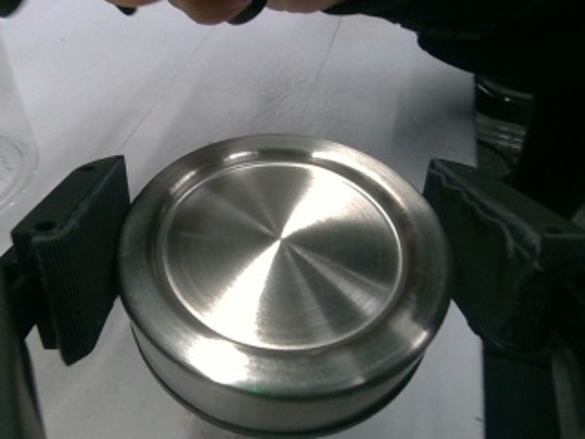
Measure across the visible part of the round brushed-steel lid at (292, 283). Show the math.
Real size ≈ 6.6 cm
Endpoints: (123, 283), (446, 283)
Size in the image = 446 - 123 = 323 px
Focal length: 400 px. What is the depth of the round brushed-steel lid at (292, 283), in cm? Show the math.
Depth = focal length × real size / size in the image = 400 × 6.6 / 323 = 8.2 cm
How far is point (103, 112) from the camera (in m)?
0.248
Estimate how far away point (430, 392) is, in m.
0.157
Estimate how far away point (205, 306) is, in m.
0.078
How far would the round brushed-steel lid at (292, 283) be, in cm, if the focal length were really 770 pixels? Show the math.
Depth = focal length × real size / size in the image = 770 × 6.6 / 323 = 15.7 cm
